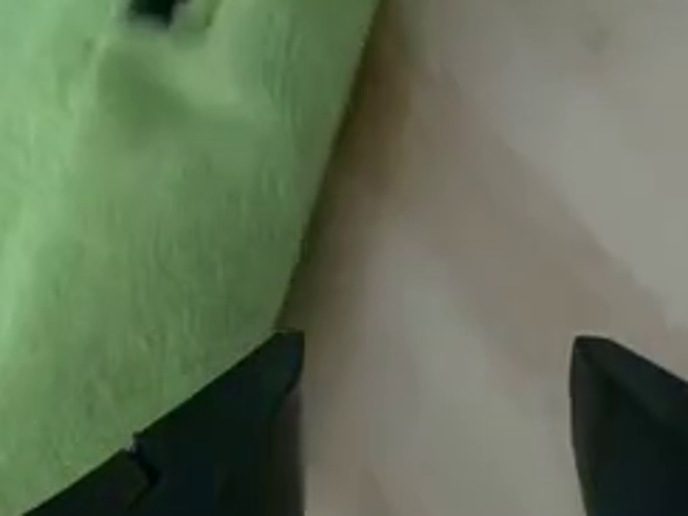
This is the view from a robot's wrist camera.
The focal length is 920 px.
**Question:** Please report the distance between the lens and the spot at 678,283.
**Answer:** ~145 mm

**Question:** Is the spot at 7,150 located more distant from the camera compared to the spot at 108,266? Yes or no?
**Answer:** yes

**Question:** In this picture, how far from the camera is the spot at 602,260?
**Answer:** ~151 mm

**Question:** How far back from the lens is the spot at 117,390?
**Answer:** ~169 mm

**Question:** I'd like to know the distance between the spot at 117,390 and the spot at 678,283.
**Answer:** ~100 mm

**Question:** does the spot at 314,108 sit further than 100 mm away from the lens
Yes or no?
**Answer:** yes

